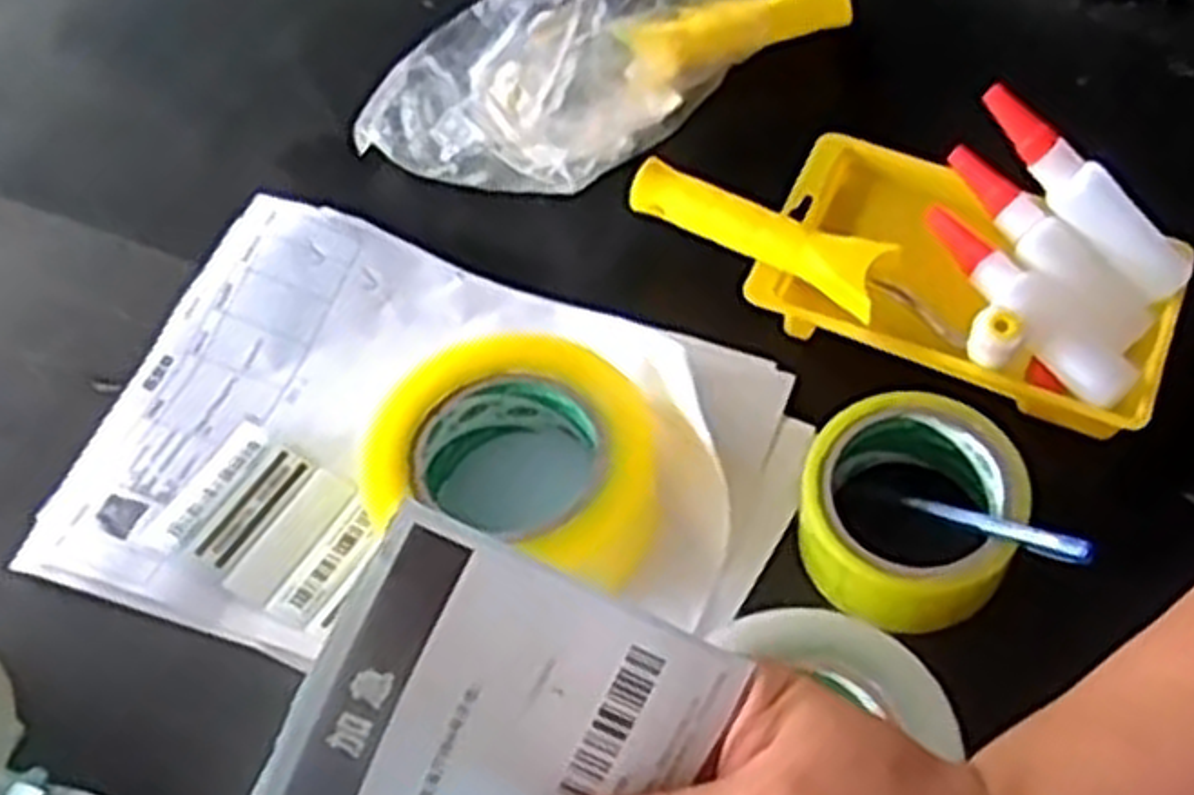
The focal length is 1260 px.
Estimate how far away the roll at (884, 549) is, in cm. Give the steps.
Edges: (914, 391), (914, 637)
True size ≈ 11.1 cm
Size in the image = 637 − 391 = 246 px
Depth = focal length × true size ÷ size in the image = 1260 × 11.1 ÷ 246 = 56.9 cm
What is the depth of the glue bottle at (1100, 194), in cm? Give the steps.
Edges: (983, 98), (1187, 285)
True size ≈ 13.7 cm
Size in the image = √((1187 − 983)² + (285 − 98)²) = 277 px
Depth = focal length × true size ÷ size in the image = 1260 × 13.7 ÷ 277 = 62.3 cm
